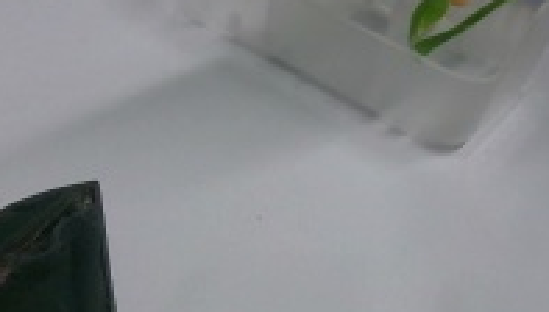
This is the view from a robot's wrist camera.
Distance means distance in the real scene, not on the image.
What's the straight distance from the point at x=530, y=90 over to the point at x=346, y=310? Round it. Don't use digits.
Twenty-five centimetres.
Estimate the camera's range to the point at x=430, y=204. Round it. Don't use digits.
Twenty-nine centimetres.
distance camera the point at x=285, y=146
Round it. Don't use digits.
Thirty-one centimetres.
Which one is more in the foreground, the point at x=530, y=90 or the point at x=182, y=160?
The point at x=182, y=160.
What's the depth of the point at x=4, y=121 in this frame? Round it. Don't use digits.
Thirty centimetres.
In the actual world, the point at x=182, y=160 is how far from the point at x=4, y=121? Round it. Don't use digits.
Eight centimetres.
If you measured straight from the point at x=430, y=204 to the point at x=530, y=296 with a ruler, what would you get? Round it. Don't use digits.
Seven centimetres.
